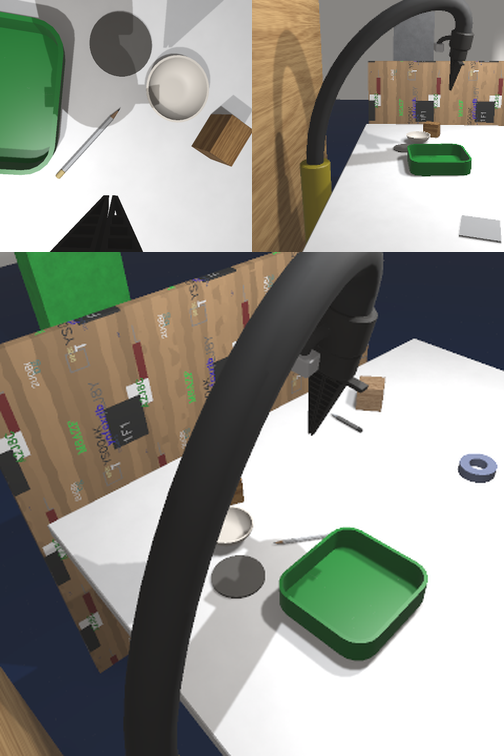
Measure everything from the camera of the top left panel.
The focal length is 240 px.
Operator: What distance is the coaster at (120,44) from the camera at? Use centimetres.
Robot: About 33 cm
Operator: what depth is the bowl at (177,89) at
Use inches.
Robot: About 14 in
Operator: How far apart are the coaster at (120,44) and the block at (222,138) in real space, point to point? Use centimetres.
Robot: About 18 cm
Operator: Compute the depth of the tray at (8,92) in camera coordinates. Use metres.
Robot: About 0.31 m
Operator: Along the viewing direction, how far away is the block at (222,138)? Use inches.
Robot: About 12 in
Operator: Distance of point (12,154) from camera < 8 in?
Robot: Nope
